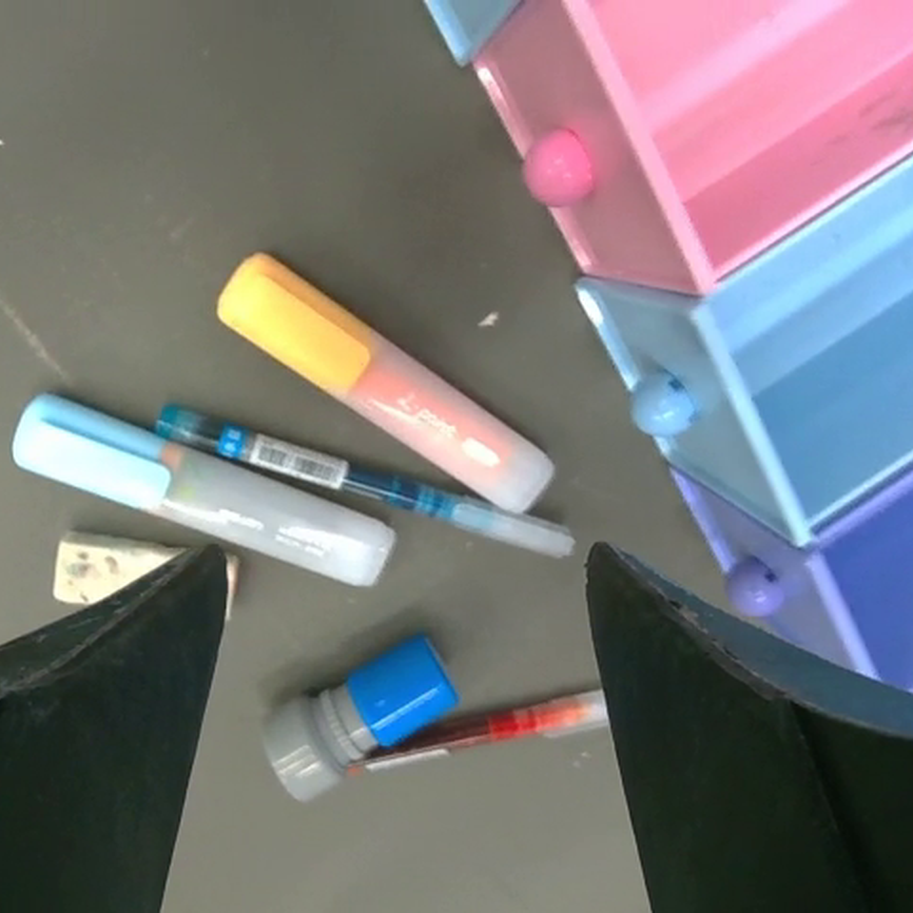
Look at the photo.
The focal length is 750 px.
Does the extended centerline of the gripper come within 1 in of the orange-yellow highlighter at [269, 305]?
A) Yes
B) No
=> B
